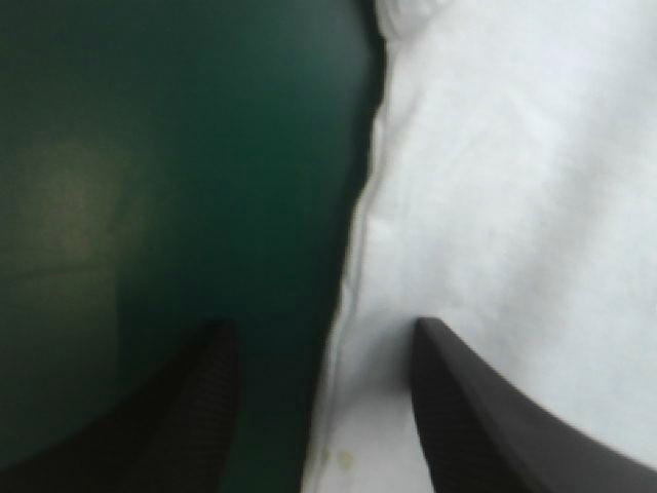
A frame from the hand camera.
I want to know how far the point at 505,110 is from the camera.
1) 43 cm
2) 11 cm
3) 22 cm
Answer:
2
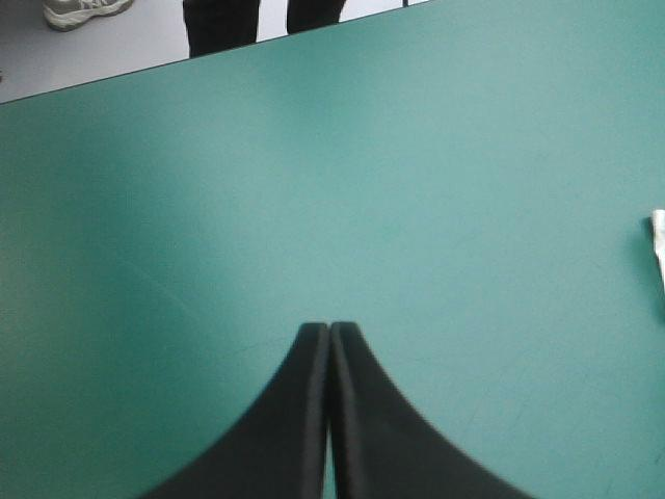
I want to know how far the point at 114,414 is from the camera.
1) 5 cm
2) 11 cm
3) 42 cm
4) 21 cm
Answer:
3
